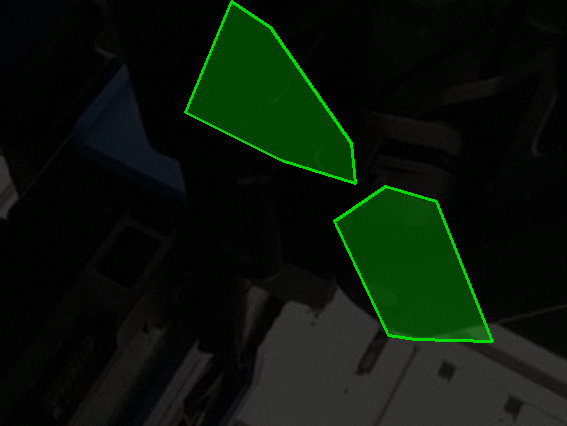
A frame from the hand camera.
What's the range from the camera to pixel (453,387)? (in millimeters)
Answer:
approx. 496 millimeters
